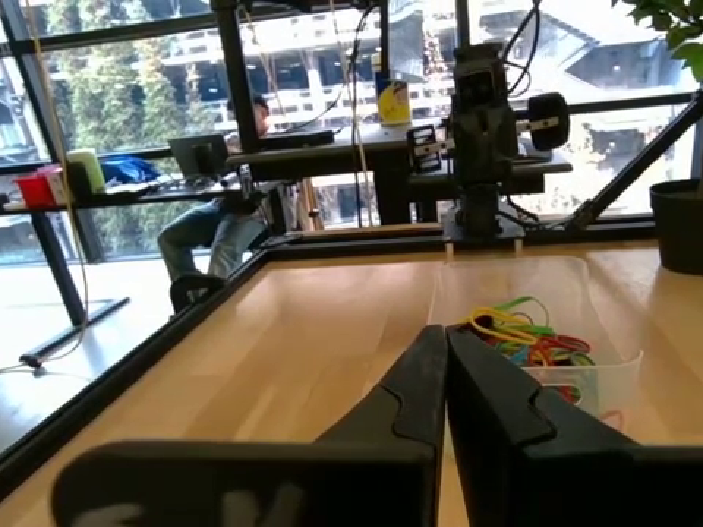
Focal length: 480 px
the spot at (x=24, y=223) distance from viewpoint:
3.79 meters
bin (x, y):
(x=573, y=352)
